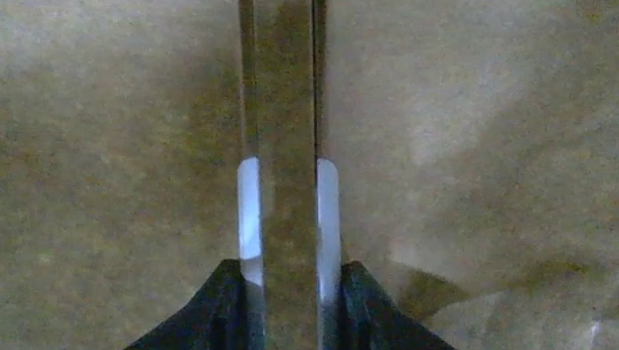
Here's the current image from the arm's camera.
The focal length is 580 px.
Input: Determine whether the point at column 298, row 82 is located at a distance greater than 10 centimeters from the camera.
Output: yes
Input: Determine whether the point at column 344, row 290 is positioned at a distance of less than 7 centimeters from the camera.
Output: no
Input: Quick one: depth of the point at column 297, row 51? No need to be exact.
Output: 13 centimeters
Input: i need the depth for the point at column 352, row 299
No need to be exact.
Output: 11 centimeters
